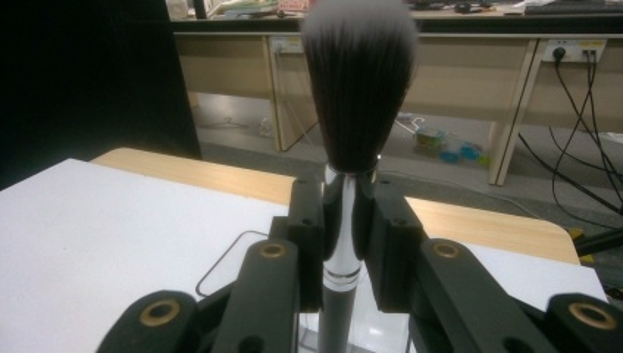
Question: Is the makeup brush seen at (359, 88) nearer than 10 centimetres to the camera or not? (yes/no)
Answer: Yes.

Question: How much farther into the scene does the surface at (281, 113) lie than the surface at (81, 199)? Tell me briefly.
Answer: Approximately 133 centimetres.

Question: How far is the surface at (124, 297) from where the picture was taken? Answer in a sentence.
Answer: I'd say 32 centimetres.

